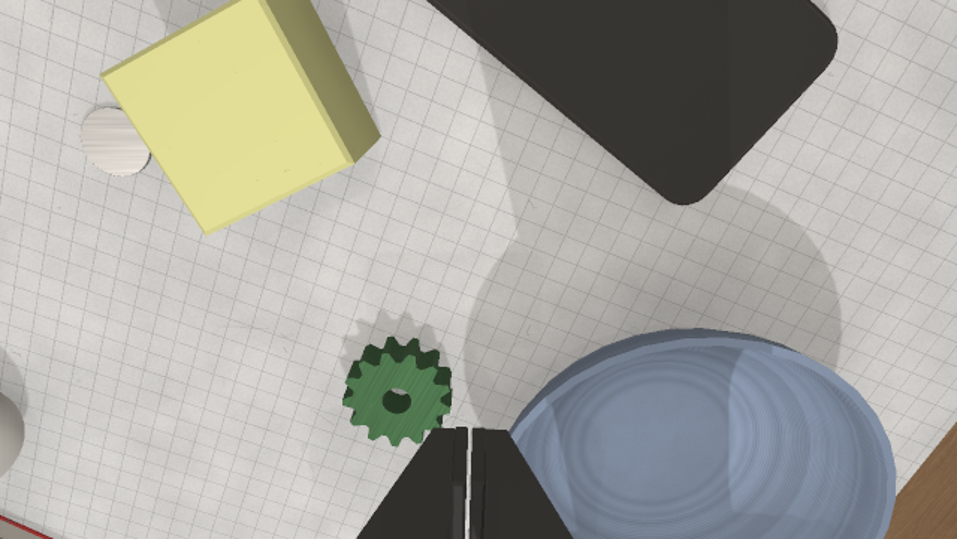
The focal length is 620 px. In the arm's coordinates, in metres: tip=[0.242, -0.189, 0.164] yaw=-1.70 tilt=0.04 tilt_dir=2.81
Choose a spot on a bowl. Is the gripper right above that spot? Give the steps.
Bowl: at (708, 443)
Spot straight below the gripper: (478, 243)
Offset right in the picture ≈ 0.100 m
Offset up in the picture ≈ -0.085 m
Picture right, in the arm's axes = (cos(yaw), sin(yaw)) = (cos(-1.70), sin(-1.70)) = (-0.129, -0.992)
Picture up, in the arm's axes = (-sin(yaw), cos(yaw)) = (0.992, -0.129)
Move = offset right × picture right + offset up × picture up = 0.100 × (-0.129, -0.992) + (-0.085) × (0.992, -0.129) = (-0.097, -0.088) m
Goal = tip + move = (0.242, -0.189) + (-0.097, -0.088) = (0.145, -0.277) m
Distance to move = √((-0.097)² + (-0.088)²) = 0.131 m
Lined up (within 0.02 m)? 0.131 ≥ 0.02, so no
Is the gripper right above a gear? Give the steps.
Gear: at (392, 404)
Spot straight below the gripper: (478, 243)
Offset right in the picture ≈ -0.033 m
Offset up in the picture ≈ -0.067 m
Picture right, in the arm's axes = (cos(yaw), sin(yaw)) = (cos(-1.70), sin(-1.70)) = (-0.129, -0.992)
Picture up, in the arm's axes = (-sin(yaw), cos(yaw)) = (0.992, -0.129)
Move = offset right × picture right + offset up × picture up = -0.033 × (-0.129, -0.992) + (-0.067) × (0.992, -0.129) = (-0.062, 0.041) m
Goal = tip + move = (0.242, -0.189) + (-0.062, 0.041) = (0.180, -0.148) m
Distance to move = √((-0.062)² + 0.041²) = 0.074 m
Lined up (within 0.02 m)? 0.074 ≥ 0.02, so no
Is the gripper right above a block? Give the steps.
Block: at (244, 108)
Spot straight below the gripper: (478, 243)
Offset right in the picture ≈ -0.064 m
Offset up in the picture ≈ 0.054 m
Picture right, in the arm's axes = (cos(yaw), sin(yaw)) = (cos(-1.70), sin(-1.70)) = (-0.129, -0.992)
Picture up, in the arm's axes = (-sin(yaw), cos(yaw)) = (0.992, -0.129)
Move = offset right × picture right + offset up × picture up = -0.064 × (-0.129, -0.992) + 0.054 × (0.992, -0.129) = (0.062, 0.057) m
Goal = tip + move = (0.242, -0.189) + (0.062, 0.057) = (0.304, -0.132) m
Distance to move = √(0.062² + 0.057²) = 0.084 m
Lined up (within 0.02 m)? 0.084 ≥ 0.02, so no
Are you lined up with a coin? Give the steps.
Coin: at (114, 142)
Spot straight below the gripper: (478, 243)
Offset right in the picture ≈ -0.131 m
Offset up in the picture ≈ 0.034 m
Picture right, in the arm's axes = (cos(yaw), sin(yaw)) = (cos(-1.70), sin(-1.70)) = (-0.129, -0.992)
Picture up, in the arm's axes = (-sin(yaw), cos(yaw)) = (0.992, -0.129)
Move = offset right × picture right + offset up × picture up = -0.131 × (-0.129, -0.992) + 0.034 × (0.992, -0.129) = (0.051, 0.126) m
Goal = tip + move = (0.242, -0.189) + (0.051, 0.126) = (0.293, -0.063) m
Distance to move = √(0.051² + 0.126²) = 0.136 m
Lined up (within 0.02 m)? 0.136 ≥ 0.02, so no
